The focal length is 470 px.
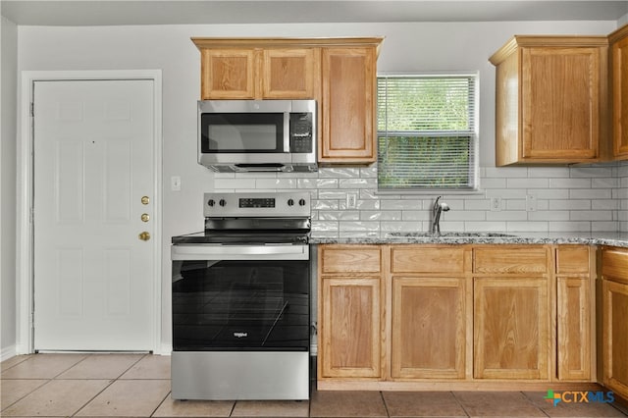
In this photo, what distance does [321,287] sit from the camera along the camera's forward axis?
8.58 feet

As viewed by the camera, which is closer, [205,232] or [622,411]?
[622,411]

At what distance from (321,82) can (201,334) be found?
1656mm

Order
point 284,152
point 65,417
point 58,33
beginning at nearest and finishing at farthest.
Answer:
1. point 65,417
2. point 284,152
3. point 58,33

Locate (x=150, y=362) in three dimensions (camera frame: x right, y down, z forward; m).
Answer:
(-1.11, 1.04, 3.16)

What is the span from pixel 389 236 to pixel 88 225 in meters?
2.18

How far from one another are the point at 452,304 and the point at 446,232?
0.77 meters

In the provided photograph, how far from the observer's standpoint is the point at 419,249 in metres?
2.61

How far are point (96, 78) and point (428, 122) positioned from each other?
2415mm

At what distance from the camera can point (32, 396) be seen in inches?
101

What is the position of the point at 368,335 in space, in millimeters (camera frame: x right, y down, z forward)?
(306, 708, 2613)

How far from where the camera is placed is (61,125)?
3.40 meters

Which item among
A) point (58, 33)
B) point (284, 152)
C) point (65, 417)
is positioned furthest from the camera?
point (58, 33)

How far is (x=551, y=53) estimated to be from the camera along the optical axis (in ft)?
9.47

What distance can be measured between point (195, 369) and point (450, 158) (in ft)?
7.18

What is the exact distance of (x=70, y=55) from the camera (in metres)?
3.40

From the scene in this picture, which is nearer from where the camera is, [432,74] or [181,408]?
[181,408]

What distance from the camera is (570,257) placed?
259cm

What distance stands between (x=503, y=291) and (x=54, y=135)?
3.22 m

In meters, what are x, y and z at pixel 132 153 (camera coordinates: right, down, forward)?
(-1.31, -0.40, 3.36)

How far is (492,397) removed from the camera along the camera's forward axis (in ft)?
8.39

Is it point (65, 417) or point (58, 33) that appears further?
point (58, 33)

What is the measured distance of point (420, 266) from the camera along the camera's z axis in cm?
261
